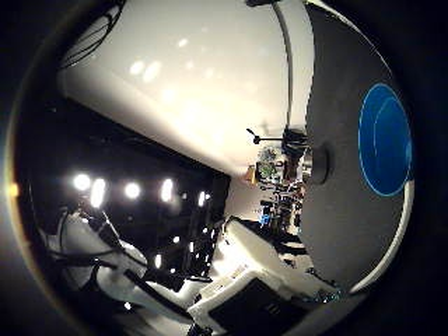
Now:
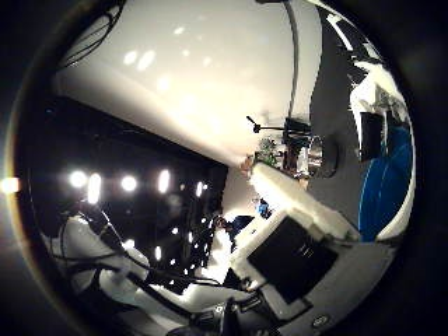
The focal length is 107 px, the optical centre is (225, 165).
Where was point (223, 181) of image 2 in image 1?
[225, 191]
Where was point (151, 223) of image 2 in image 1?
[152, 231]
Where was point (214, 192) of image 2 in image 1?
[216, 202]
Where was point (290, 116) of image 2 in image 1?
[288, 127]
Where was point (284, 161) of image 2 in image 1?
[284, 171]
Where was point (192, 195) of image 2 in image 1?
[194, 205]
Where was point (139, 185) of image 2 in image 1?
[142, 193]
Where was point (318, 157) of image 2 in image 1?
[309, 166]
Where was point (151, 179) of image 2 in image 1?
[154, 188]
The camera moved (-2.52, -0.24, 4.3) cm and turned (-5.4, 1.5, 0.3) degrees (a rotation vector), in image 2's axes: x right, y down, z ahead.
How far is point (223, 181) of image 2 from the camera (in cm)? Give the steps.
Match in image 1: (225, 191)
Lens distortion: small
Without the rotation = (225, 191) rotated by (5.4, -1.5, -0.3) degrees = (222, 181)
Disparity in x = 222 - 223 = -1 px, too small to triangulate
Depth ~ 633.0 cm
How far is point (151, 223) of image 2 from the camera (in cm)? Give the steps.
Match in image 1: (152, 231)
Lens distortion: too large to triangulate
Depth ~ 272.0 cm
